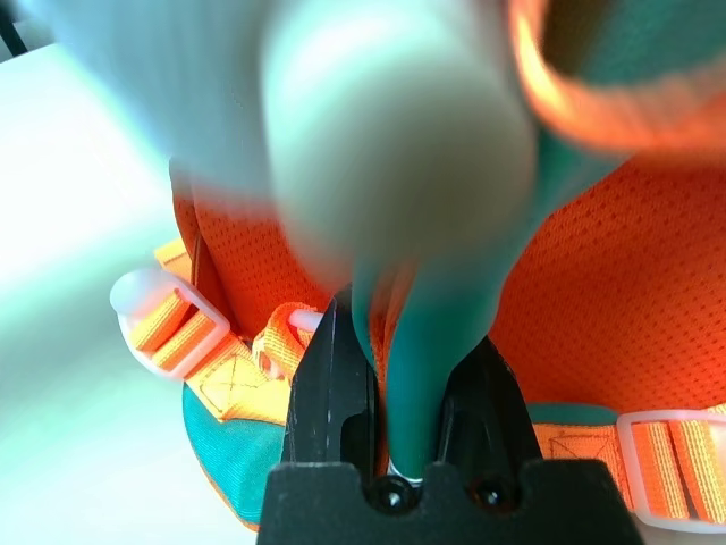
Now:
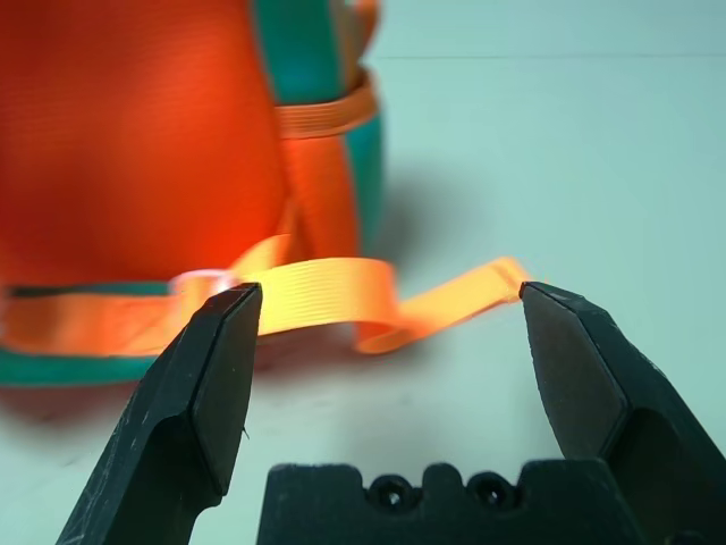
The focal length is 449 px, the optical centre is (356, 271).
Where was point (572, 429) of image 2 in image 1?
on the gripper
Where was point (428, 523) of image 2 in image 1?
on the gripper
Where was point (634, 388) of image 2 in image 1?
on the gripper
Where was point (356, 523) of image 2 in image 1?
on the gripper
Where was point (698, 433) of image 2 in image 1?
on the gripper
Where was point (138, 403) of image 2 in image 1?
on the gripper
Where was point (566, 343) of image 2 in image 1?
on the gripper
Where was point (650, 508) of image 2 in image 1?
on the gripper
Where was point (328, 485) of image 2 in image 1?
on the gripper
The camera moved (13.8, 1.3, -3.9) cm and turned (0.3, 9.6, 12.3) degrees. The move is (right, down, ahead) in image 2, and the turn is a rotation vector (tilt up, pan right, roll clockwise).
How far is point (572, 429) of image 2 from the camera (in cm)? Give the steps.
Match in image 1: it moves with the camera, so can't triangulate
Estimated depth ~ 9.3 cm
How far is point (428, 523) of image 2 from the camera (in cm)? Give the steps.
Match in image 1: it moves with the camera, so can't triangulate
Estimated depth ~ 5.6 cm
